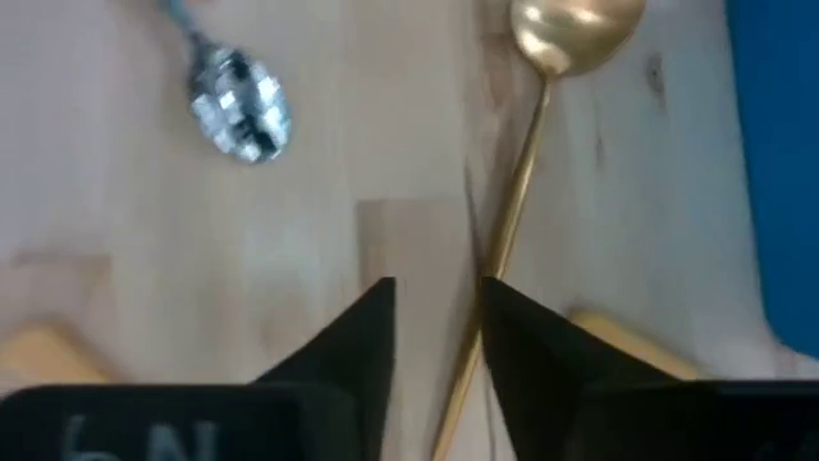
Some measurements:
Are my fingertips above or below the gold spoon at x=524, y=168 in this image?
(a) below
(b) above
(a) below
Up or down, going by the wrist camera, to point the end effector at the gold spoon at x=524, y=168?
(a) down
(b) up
(b) up
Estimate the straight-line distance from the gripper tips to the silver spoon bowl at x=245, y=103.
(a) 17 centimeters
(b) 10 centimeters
(b) 10 centimeters
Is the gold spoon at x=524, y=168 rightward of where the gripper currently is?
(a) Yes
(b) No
(a) Yes
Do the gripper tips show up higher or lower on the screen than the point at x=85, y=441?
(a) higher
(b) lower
(a) higher
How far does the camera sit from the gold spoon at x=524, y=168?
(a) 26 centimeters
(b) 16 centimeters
(b) 16 centimeters
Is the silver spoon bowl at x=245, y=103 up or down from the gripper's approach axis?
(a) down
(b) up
(b) up
